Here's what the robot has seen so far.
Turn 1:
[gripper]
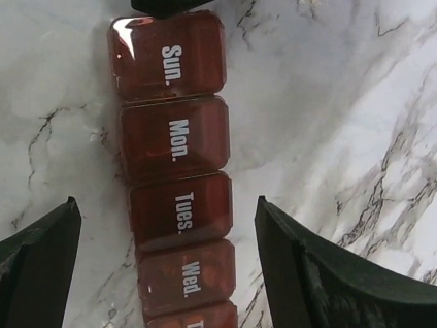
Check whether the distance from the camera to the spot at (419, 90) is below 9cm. No.
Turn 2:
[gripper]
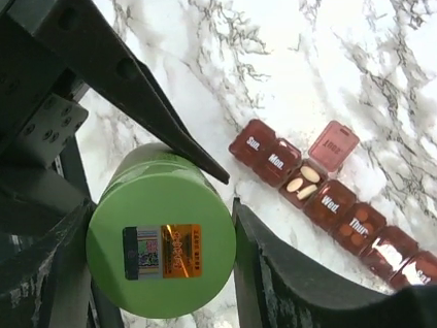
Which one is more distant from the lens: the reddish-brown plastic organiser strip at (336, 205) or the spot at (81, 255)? The reddish-brown plastic organiser strip at (336, 205).
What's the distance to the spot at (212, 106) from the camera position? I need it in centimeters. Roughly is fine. About 41cm.
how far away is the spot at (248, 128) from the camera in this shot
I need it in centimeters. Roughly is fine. About 37cm.
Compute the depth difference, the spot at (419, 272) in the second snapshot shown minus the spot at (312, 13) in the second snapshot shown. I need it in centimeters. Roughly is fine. About -8cm.
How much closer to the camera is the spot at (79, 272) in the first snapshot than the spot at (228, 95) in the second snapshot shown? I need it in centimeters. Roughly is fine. 24cm.
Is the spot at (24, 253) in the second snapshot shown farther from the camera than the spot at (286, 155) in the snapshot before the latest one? No.
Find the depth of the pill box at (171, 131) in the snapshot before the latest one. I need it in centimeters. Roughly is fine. About 14cm.
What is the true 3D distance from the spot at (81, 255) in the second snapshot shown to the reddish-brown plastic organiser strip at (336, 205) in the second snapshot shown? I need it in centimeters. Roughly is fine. About 27cm.
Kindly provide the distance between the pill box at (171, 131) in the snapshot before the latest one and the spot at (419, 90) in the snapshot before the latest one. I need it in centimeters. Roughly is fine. About 13cm.
